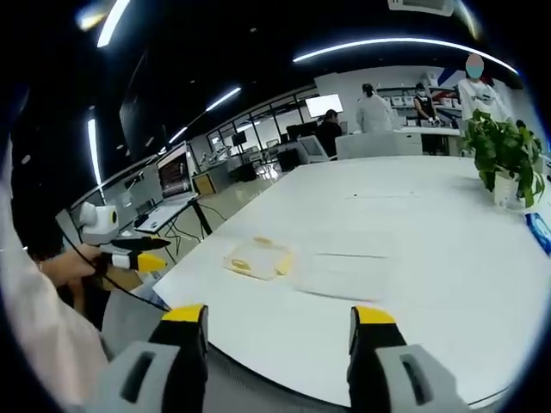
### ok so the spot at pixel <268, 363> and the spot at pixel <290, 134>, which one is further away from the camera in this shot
spot at pixel <290, 134>

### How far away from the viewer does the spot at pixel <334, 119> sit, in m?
2.02

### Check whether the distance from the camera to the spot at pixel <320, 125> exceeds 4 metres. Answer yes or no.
No

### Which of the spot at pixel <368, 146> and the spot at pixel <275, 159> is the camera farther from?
spot at pixel <275, 159>

